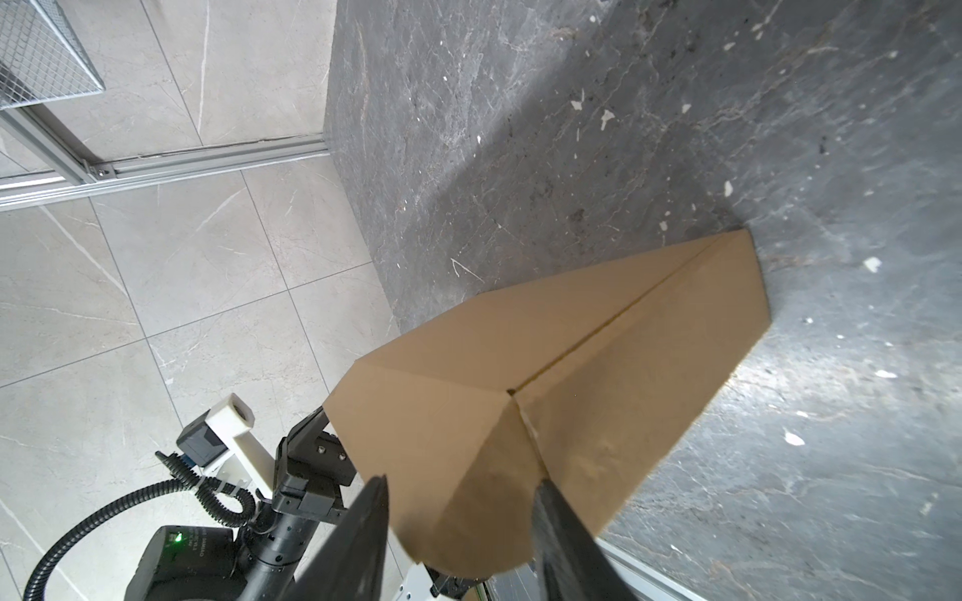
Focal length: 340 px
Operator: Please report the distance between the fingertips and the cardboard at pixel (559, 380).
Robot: The fingertips are 43 mm from the cardboard at pixel (559, 380).
